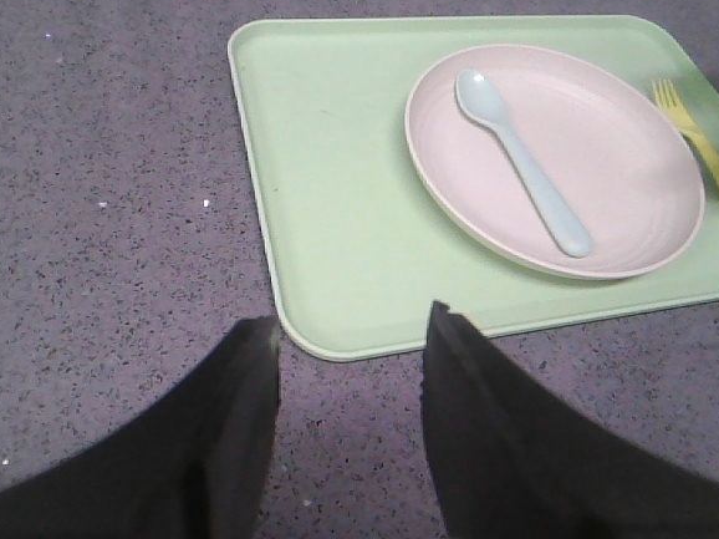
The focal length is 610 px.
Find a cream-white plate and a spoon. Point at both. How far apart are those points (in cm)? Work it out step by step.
Cream-white plate: pixel (616, 158), depth ≈ 43.5 cm
Spoon: pixel (480, 102), depth ≈ 43.4 cm
Difference in the image plane ≈ 10.4 cm
Depth difference = 43.5 − 43.4 = 0.1 cm
Total distance = √(difference in the image plane² + depth difference²) = √(10.4² + 0.1²) = 10.4 cm
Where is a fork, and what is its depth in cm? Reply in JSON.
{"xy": [666, 96], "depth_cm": 49.2}
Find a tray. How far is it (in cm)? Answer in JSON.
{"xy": [362, 247], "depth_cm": 36.0}
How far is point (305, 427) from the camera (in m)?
0.295
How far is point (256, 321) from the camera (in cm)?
11.2
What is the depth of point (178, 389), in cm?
8.7
